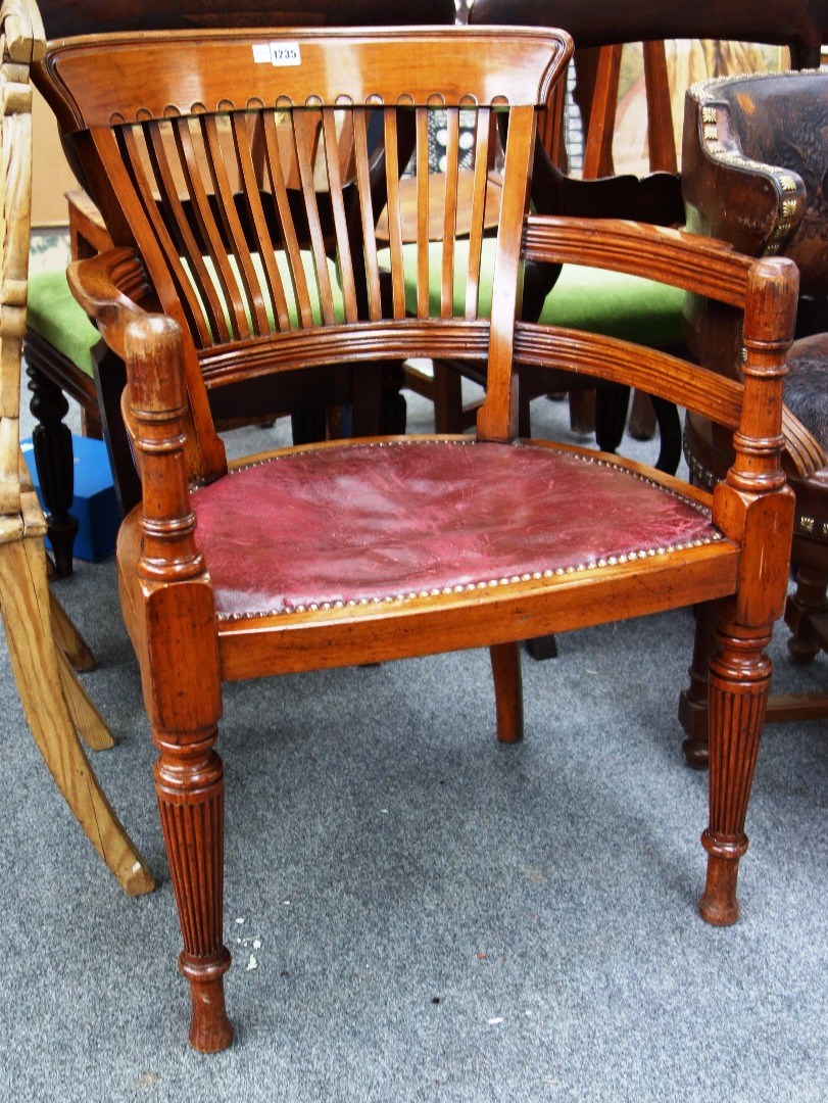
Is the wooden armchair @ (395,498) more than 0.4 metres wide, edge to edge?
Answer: yes
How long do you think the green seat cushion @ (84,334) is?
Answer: 0.39 metres
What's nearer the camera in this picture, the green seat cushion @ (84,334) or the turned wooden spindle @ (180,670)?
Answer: the turned wooden spindle
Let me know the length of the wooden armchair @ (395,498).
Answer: 0.97 metres
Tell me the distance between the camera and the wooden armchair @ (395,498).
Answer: 1.72 metres
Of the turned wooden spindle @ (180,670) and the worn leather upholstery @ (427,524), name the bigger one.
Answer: the turned wooden spindle
